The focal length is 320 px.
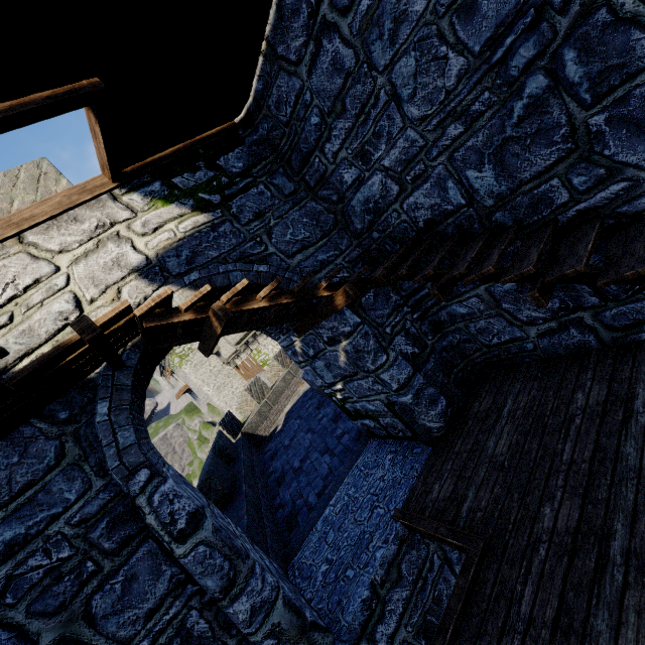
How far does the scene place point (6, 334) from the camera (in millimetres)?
3301

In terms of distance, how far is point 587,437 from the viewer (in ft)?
11.2

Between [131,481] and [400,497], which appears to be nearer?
[131,481]

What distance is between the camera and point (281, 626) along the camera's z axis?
3.33 meters

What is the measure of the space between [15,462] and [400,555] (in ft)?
14.9

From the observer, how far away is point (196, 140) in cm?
480

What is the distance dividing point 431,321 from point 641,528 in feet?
11.6

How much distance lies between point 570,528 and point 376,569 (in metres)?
2.39

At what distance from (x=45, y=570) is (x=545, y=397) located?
18.8ft

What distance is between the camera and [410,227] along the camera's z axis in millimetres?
4773

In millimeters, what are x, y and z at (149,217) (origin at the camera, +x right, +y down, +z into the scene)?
(-2276, -1387, 4246)

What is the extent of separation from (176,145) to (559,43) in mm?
4532

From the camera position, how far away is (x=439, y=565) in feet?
14.8

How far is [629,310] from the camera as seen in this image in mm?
3711

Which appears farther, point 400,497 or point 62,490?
point 400,497

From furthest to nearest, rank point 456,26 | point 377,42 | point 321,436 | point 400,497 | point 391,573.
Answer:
point 321,436
point 400,497
point 391,573
point 377,42
point 456,26

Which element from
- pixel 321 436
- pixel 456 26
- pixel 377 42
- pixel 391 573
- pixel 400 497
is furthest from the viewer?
pixel 321 436

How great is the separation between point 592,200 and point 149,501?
212 inches

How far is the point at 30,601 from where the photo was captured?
282 cm

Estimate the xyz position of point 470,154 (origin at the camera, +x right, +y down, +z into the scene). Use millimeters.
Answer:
(1681, -1911, 3672)

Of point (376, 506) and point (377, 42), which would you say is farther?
point (376, 506)

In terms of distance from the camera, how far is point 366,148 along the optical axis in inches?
173

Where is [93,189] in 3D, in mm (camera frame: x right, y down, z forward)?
(-2842, -1643, 3998)
